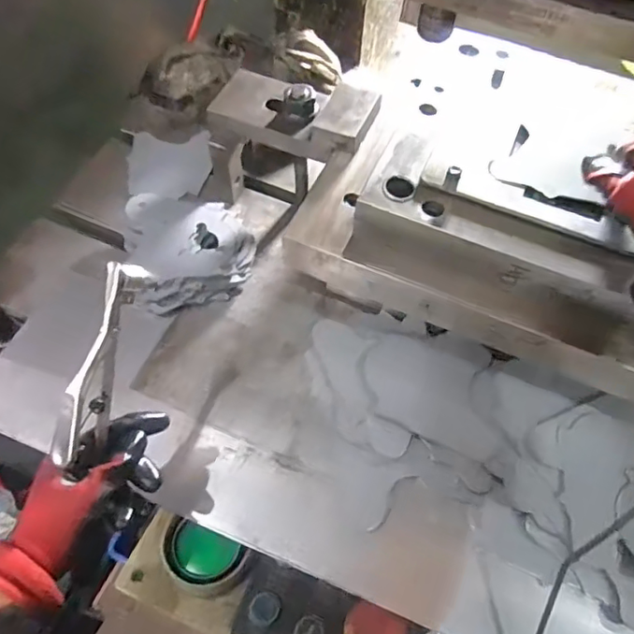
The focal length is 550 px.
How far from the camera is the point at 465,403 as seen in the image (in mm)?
568

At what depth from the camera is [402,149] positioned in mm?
521

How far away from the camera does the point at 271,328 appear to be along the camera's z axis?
2.074 feet

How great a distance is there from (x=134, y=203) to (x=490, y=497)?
52.6 cm

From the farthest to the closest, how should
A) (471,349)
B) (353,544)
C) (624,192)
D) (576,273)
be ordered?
(471,349), (353,544), (576,273), (624,192)

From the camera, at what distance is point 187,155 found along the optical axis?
2.649ft

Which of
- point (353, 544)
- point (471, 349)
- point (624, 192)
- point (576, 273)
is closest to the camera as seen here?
point (624, 192)

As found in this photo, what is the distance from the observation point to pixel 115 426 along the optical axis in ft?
1.465

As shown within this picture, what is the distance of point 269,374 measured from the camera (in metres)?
0.608

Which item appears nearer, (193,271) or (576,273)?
(576,273)

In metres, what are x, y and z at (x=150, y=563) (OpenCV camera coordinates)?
(-0.178, 0.263, 0.588)

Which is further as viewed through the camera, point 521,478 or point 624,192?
point 521,478

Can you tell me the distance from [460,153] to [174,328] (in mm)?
365

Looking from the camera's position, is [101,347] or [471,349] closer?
[101,347]

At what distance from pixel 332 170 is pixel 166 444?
0.332 metres

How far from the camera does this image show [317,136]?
1.936 ft

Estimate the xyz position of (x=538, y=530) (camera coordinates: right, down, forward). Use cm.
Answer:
(20.8, 20.1, 51.7)

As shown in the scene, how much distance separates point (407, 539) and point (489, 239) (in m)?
0.294

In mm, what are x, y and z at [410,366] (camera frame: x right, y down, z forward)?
(101, 53, 590)

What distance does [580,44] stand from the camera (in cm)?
86.0

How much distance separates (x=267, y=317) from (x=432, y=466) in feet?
0.803

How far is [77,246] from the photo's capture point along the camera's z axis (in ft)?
2.181

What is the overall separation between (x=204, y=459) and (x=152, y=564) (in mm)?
134
